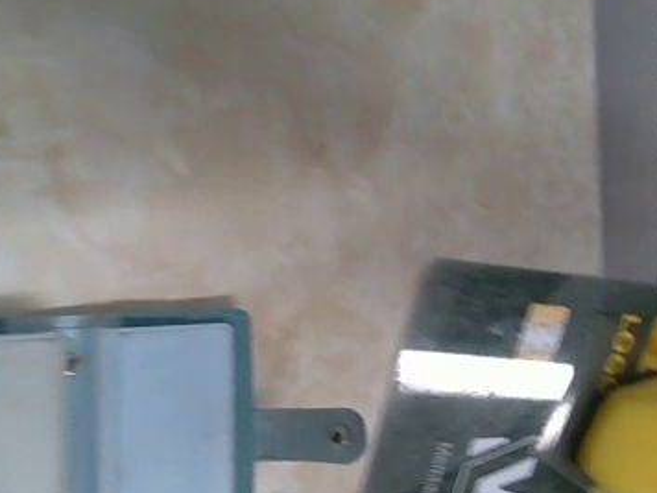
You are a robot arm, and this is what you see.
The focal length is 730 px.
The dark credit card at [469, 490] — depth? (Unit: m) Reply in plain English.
Around 0.116 metres.
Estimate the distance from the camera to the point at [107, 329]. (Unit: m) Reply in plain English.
About 0.232 metres.
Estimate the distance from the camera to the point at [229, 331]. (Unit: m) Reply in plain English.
The point at [229, 331] sits about 0.272 metres away.
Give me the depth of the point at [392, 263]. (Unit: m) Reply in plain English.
About 0.380 metres from the camera.
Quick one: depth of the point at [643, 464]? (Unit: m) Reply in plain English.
0.123 metres.
